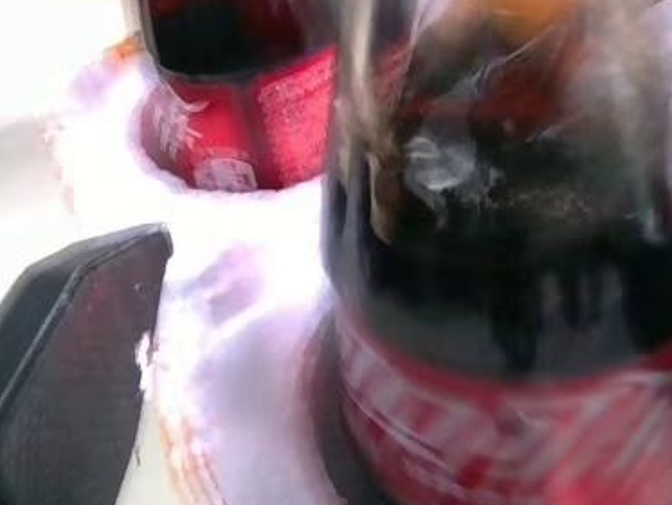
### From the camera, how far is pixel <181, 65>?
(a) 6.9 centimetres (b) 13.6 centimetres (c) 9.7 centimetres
b

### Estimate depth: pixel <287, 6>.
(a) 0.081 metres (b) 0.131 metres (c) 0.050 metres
b

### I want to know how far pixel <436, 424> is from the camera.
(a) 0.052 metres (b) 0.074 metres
b

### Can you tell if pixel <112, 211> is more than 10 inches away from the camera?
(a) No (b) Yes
a

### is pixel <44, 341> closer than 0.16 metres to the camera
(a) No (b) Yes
b

